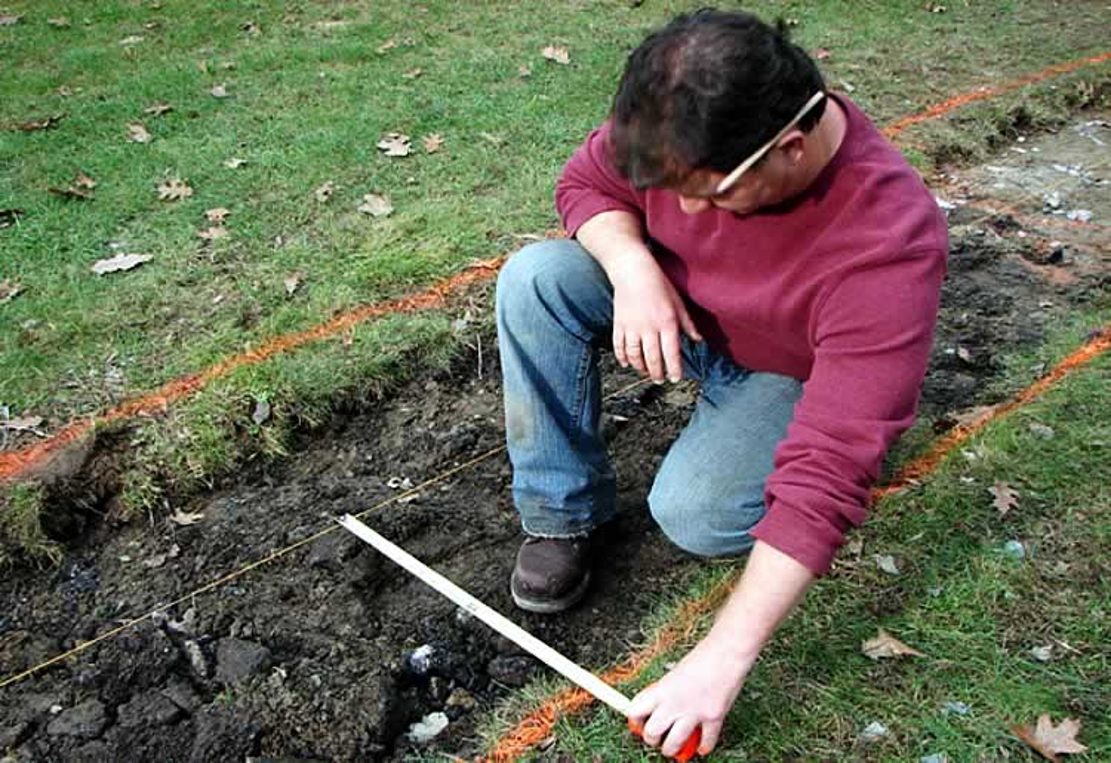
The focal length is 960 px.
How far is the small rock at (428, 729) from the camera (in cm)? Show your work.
Edge pixels: (410, 740), (446, 714)
Real size ≈ 9.8 cm
Size in pixels = √((446 − 410)² + (740 − 714)²) = 44 px
Depth = focal length × real size ÷ size in pixels = 960 × 9.8 ÷ 44 = 213.8 cm
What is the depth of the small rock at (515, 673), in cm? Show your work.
Edge pixels: (487, 671), (536, 670)
Real size ≈ 11.3 cm
Size in pixels = √((536 − 487)² + (671 − 670)²) = 49 px
Depth = focal length × real size ÷ size in pixels = 960 × 11.3 ÷ 49 = 221.4 cm
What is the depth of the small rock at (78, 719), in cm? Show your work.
Edge pixels: (47, 732), (107, 712)
Real size ≈ 13.9 cm
Size in pixels = √((107 − 47)² + (732 − 712)²) = 63 px
Depth = focal length × real size ÷ size in pixels = 960 × 13.9 ÷ 63 = 211.8 cm
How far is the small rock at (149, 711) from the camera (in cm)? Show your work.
Edge pixels: (117, 712), (180, 708)
Real size ≈ 14.0 cm
Size in pixels = √((180 − 117)² + (712 − 708)²) = 63 px
Depth = focal length × real size ÷ size in pixels = 960 × 14.0 ÷ 63 = 213.3 cm
